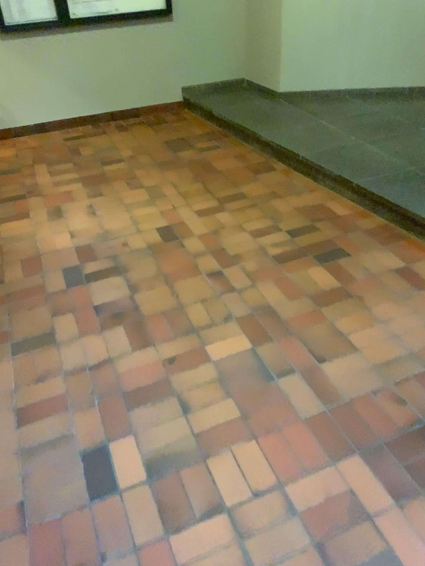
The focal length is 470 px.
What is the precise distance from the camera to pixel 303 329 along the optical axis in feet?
7.13

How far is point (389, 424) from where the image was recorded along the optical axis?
1740 millimetres

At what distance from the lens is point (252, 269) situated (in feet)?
8.43

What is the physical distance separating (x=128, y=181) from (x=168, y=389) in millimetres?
2064

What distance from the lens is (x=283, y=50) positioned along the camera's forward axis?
425 centimetres

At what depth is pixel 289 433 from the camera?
1732 mm

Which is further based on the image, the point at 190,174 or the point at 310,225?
the point at 190,174

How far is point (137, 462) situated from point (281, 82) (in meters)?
3.86

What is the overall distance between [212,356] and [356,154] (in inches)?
81.4

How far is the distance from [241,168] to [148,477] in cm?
258

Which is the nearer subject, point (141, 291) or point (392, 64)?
point (141, 291)

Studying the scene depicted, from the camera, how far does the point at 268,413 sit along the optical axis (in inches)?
71.2

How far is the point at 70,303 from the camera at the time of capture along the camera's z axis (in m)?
2.41

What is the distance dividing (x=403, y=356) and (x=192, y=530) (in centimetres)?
112

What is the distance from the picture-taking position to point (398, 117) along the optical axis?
3.96 metres

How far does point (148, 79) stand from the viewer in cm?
459

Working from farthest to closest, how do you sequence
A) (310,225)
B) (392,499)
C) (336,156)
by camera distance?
(336,156), (310,225), (392,499)

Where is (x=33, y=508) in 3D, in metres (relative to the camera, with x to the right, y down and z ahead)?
(-0.59, 0.77, 1.55)

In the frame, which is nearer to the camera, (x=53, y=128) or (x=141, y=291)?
(x=141, y=291)

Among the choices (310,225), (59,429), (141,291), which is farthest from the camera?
(310,225)

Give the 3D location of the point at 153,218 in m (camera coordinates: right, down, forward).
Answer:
(-0.39, -0.38, 3.08)

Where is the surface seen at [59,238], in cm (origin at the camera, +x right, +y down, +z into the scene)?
(-95, -24, 293)

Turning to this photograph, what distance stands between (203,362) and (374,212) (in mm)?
1609
